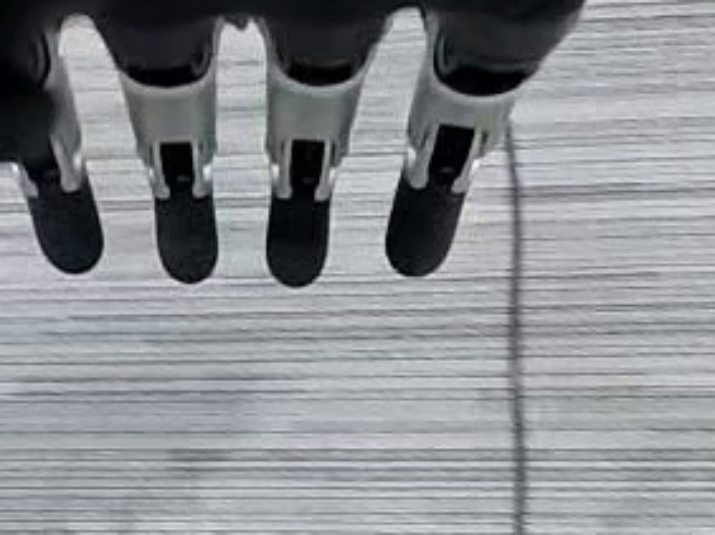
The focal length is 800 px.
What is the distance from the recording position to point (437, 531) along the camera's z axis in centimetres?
59.5

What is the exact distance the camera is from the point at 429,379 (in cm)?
64.7

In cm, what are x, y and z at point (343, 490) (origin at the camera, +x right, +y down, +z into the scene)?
(-0.9, 17.0, 60.2)

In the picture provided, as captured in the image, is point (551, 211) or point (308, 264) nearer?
point (308, 264)

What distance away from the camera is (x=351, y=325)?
0.66 meters

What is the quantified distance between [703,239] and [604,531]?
0.26 metres

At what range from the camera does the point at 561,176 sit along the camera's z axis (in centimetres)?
73.5

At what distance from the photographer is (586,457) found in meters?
0.63

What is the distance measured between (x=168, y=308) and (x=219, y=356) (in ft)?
0.21

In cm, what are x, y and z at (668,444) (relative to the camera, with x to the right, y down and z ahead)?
(23.3, 13.7, 63.6)

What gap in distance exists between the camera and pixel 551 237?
2.323ft

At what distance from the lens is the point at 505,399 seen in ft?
2.11

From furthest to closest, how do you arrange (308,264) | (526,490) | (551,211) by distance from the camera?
1. (551,211)
2. (526,490)
3. (308,264)

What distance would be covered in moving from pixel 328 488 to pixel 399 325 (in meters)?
0.15

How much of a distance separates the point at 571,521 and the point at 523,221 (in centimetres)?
25.0

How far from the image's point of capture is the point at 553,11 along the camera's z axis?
103 mm

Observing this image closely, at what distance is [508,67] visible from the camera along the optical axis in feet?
0.47

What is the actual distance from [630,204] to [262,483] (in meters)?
0.38

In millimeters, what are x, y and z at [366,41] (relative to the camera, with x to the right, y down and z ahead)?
(1, -38, 151)

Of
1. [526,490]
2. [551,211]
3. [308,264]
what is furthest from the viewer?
[551,211]

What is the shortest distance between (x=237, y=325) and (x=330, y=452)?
0.13 meters

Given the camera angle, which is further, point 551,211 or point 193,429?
point 551,211
